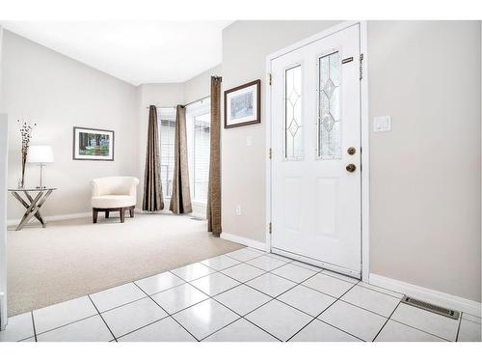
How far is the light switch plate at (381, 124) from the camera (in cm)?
187.6
